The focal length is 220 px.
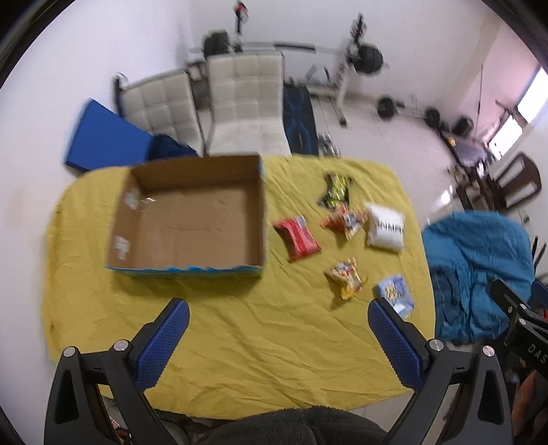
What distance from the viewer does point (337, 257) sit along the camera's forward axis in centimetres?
47.9

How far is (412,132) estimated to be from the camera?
6.442ft

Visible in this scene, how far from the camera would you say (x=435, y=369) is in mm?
48

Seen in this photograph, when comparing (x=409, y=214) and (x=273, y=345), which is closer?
(x=273, y=345)

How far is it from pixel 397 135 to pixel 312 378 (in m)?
2.31

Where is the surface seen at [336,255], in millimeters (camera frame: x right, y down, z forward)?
(143, 74, 482)

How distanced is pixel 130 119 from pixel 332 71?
6.065 feet

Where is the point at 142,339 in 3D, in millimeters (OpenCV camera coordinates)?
(-57, 49, 71)

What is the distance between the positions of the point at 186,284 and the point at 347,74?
2.09 meters

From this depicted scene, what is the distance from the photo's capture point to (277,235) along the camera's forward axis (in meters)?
0.50

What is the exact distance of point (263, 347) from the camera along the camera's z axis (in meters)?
0.38

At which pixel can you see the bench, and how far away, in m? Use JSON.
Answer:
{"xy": [241, 348], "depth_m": 0.378}

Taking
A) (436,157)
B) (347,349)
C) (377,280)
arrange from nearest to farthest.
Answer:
(347,349) → (377,280) → (436,157)

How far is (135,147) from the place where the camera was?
31.96 inches

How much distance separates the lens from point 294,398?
0.33 metres

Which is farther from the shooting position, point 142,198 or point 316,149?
point 316,149

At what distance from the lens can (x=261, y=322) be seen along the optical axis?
40.6cm

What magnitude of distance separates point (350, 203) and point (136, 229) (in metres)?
0.55
